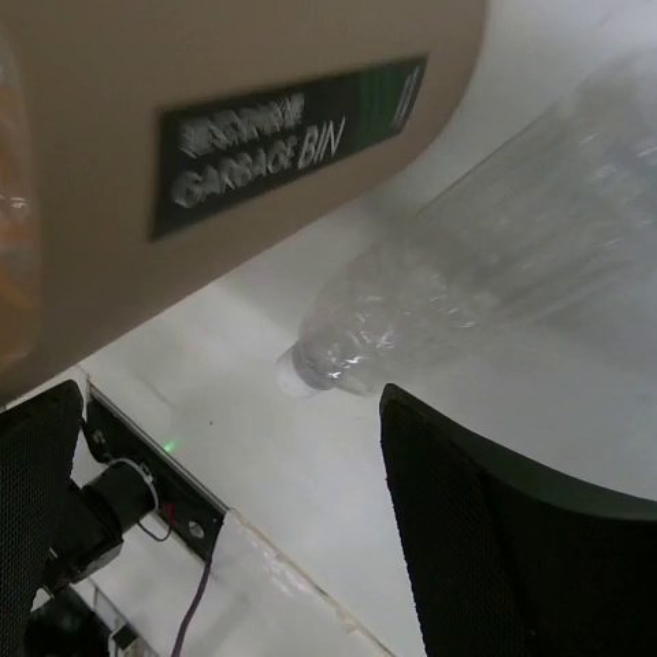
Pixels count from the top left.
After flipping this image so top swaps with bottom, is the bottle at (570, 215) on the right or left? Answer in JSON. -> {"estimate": "right"}
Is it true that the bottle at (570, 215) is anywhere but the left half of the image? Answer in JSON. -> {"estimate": "yes"}
